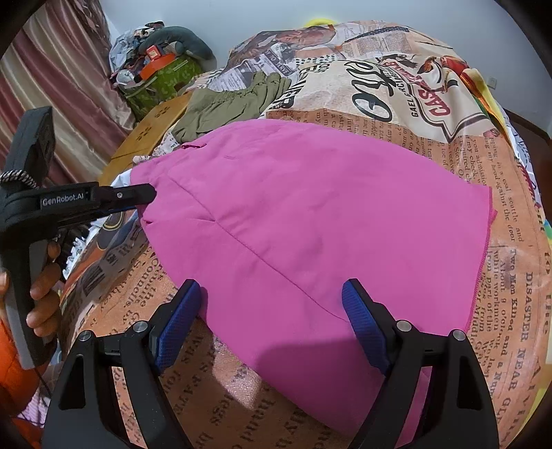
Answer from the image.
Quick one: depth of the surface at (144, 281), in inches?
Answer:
about 5.2in
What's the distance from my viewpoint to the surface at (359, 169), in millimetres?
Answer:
about 152mm
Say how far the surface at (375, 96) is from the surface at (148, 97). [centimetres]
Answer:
about 169.0cm
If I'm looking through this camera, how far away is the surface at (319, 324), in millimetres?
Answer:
about 95mm
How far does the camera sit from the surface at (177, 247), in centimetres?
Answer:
about 13.4cm
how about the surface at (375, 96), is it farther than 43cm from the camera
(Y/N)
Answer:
N
